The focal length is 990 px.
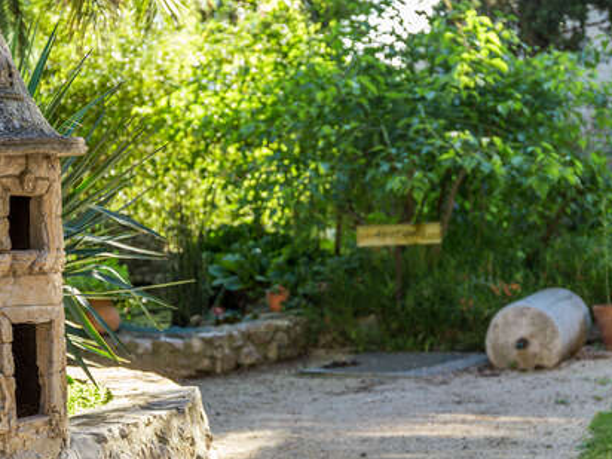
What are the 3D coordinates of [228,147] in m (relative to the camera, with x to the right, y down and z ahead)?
(-0.83, -0.87, 10.47)

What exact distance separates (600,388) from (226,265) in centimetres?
443

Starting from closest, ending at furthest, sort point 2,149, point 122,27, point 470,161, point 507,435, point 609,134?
point 2,149, point 507,435, point 470,161, point 609,134, point 122,27

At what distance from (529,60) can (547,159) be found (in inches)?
59.2

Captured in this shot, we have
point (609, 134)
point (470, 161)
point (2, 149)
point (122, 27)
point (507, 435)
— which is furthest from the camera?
point (122, 27)

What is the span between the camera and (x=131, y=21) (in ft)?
40.1

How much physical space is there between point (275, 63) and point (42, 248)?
22.1 ft

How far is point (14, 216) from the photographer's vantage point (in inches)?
154

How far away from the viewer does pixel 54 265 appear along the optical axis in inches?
141

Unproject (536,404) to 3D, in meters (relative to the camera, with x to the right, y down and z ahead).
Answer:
(1.59, 1.20, 6.77)

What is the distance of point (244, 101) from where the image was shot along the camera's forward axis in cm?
973

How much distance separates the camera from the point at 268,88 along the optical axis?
9.26m

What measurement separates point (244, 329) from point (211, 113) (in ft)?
7.72

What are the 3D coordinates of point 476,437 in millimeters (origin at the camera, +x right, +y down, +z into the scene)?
(1021, 1248, 5916)

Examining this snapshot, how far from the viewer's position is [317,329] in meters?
9.50

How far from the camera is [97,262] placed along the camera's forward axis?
513 cm

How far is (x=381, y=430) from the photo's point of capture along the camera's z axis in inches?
245

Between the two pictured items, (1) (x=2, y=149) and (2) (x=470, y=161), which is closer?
(1) (x=2, y=149)

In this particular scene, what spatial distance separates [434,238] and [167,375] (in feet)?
9.05

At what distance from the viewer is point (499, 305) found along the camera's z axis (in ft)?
29.3

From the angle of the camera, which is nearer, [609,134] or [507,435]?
[507,435]

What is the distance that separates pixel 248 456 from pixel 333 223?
4718 mm
